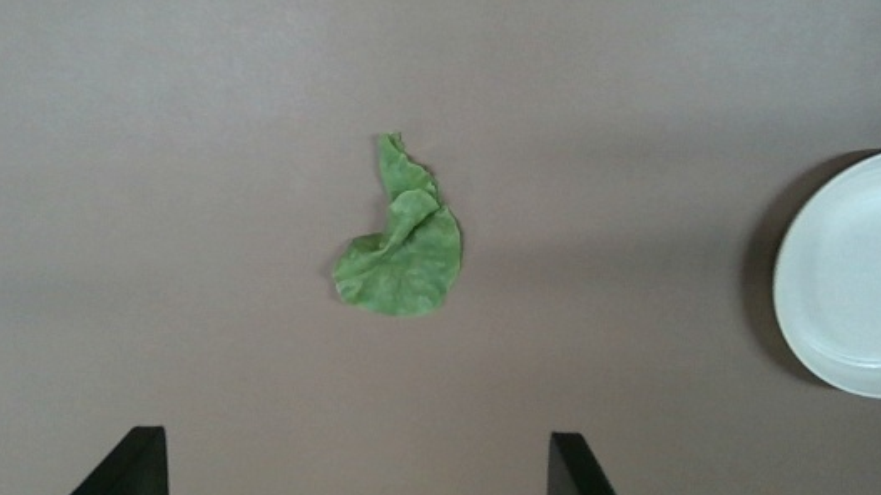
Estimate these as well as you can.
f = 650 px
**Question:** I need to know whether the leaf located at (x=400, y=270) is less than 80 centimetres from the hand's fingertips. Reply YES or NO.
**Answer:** YES.

